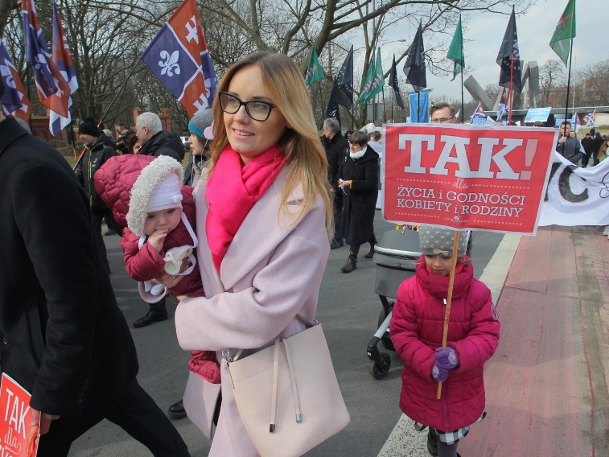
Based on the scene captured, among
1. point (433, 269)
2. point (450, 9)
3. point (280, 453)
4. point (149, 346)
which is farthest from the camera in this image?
point (450, 9)

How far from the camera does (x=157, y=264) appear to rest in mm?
1373

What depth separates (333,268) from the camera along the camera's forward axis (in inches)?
250

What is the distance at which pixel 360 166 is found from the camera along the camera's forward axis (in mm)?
6200

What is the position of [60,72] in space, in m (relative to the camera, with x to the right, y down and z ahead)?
(-3.53, -2.26, 6.37)

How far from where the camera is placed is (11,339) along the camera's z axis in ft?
5.13

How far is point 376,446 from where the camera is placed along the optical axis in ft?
8.89

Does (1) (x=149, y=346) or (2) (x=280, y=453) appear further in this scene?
(1) (x=149, y=346)

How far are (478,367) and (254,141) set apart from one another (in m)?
1.68

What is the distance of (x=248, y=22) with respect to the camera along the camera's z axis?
18701mm

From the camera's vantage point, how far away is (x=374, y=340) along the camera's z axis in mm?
3256

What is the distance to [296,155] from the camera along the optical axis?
1.50m

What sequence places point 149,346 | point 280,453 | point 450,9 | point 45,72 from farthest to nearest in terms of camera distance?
1. point 450,9
2. point 45,72
3. point 149,346
4. point 280,453

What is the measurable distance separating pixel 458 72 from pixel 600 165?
4683mm

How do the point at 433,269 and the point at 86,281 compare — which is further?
the point at 433,269

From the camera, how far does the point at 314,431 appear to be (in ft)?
4.74

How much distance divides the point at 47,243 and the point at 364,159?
5.18 meters

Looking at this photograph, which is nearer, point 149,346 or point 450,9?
point 149,346

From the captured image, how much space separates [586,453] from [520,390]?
25.3 inches

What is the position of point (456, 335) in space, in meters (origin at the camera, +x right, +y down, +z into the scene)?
(0.80, 0.56, 2.31)

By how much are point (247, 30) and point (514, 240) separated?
10155 mm

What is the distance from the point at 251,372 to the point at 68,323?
2.05 ft

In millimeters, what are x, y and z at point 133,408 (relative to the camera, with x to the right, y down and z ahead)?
(-741, 777, 1904)
